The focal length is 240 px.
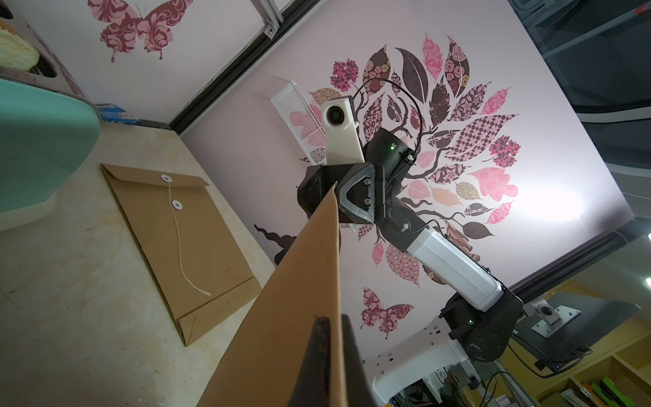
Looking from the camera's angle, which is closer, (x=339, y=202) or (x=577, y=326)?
(x=339, y=202)

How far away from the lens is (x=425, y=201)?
72.2 cm

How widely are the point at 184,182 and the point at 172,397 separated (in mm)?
412

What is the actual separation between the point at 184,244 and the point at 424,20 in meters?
0.80

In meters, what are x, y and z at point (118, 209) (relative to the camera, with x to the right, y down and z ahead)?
(-0.355, 0.009, 0.414)

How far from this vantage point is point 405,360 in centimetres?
45.0

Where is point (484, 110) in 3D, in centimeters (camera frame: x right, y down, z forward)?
(44.6, -24.4, 65.8)

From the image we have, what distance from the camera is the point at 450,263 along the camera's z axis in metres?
0.37

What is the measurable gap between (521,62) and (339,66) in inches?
19.28

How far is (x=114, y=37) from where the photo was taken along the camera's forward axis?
42.7cm

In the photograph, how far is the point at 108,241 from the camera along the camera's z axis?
371 mm

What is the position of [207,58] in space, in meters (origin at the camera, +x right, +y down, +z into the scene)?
(-0.307, -0.356, 0.616)

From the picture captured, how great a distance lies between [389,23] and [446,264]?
62.6 centimetres

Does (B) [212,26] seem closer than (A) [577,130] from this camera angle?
Yes

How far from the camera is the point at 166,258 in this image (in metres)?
0.43

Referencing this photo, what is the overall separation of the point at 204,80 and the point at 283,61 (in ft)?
0.75

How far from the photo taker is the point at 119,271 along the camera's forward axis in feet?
1.18

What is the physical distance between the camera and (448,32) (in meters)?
0.64

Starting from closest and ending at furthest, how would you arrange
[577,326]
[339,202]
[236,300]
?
[339,202] → [236,300] → [577,326]

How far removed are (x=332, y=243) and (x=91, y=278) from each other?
14.91 inches

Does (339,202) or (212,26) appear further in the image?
(212,26)

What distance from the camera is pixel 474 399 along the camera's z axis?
29.49 inches

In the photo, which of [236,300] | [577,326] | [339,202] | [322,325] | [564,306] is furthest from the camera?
[564,306]
